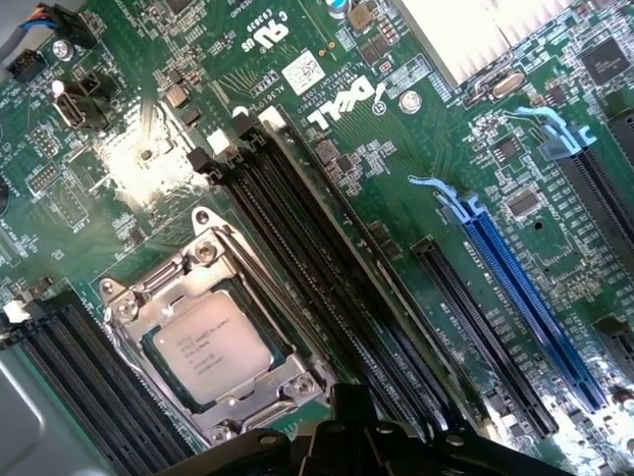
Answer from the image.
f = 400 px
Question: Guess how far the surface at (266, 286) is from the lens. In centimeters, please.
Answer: 16.6 cm

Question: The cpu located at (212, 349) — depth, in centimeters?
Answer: 16.9 cm

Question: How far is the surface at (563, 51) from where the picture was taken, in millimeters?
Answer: 141 mm

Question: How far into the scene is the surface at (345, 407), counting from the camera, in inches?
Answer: 4.7 in

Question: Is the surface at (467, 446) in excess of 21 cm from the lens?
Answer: No

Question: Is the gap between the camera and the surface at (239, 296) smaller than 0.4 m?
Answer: Yes

